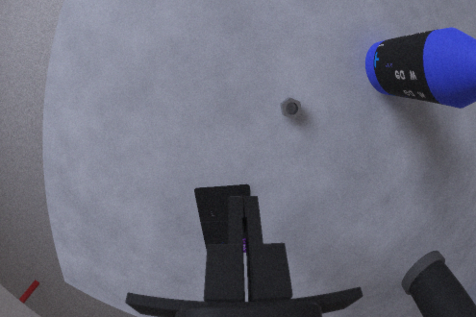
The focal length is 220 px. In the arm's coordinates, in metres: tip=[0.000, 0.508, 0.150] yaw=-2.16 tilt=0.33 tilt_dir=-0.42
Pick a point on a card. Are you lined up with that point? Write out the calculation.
Card: at (217, 210)
Going straight down, the gripper lands at: (242, 170)
Gap right in the image ≈ -0.023 m
Gap up in the image ≈ -0.043 m
Image right, in the arm's axes = (cos(yaw), sin(yaw)) = (cos(-2.16), sin(-2.16)) = (-0.556, -0.831)
Image up, in the arm's axes = (-sin(yaw), cos(yaw)) = (0.831, -0.556)
Move = gap right × image right + gap up × image up = -0.023 × (-0.556, -0.831) + (-0.043) × (0.831, -0.556) = (-0.023, 0.043) m
New position = tip + move = (0.000, 0.508) + (-0.023, 0.043) = (-0.023, 0.551) m
Length of the move = √((-0.023)² + 0.043²) = 0.049 m
Lined up (within 0.02 m)? 0.049 ≥ 0.02, so no
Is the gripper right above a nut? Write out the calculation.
Nut: at (295, 112)
Going straight down, the gripper lands at: (242, 170)
Gap right in the image ≈ 0.043 m
Gap up in the image ≈ 0.056 m
Image right, in the arm's axes = (cos(yaw), sin(yaw)) = (cos(-2.16), sin(-2.16)) = (-0.556, -0.831)
Image up, in the arm's axes = (-sin(yaw), cos(yaw)) = (0.831, -0.556)
Move = gap right × image right + gap up × image up = 0.043 × (-0.556, -0.831) + 0.056 × (0.831, -0.556) = (0.023, -0.067) m
New position = tip + move = (0.000, 0.508) + (0.023, -0.067) = (0.023, 0.441) m
Length of the move = √(0.023² + (-0.067)²) = 0.071 m
Lined up (within 0.02 m)? 0.071 ≥ 0.02, so no
